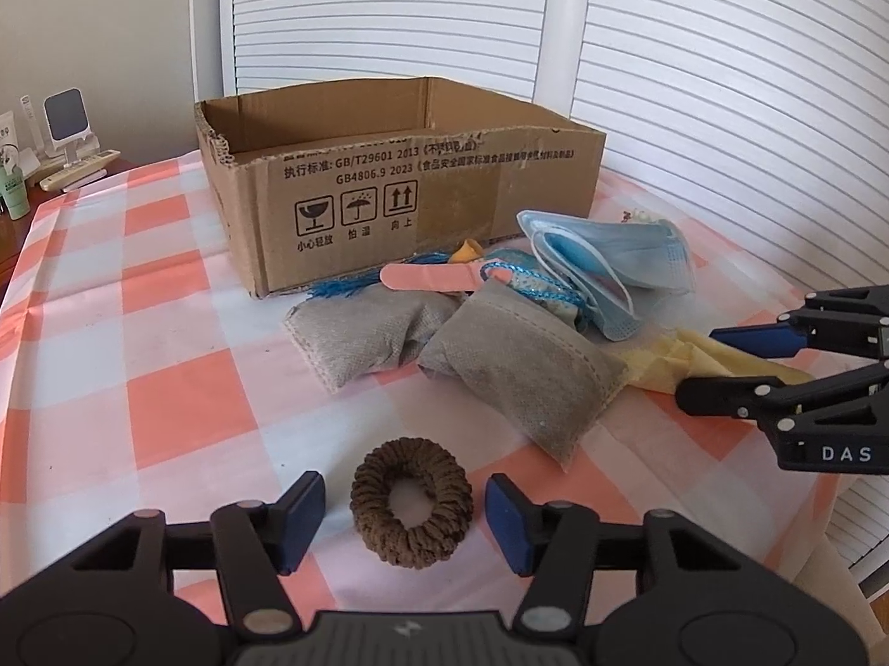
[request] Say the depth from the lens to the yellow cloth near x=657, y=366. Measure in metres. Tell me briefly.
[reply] About 0.198 m.
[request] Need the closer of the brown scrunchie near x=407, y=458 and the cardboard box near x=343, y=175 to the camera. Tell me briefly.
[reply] The brown scrunchie is nearer the lens.
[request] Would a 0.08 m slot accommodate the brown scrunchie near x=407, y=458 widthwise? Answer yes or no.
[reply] yes
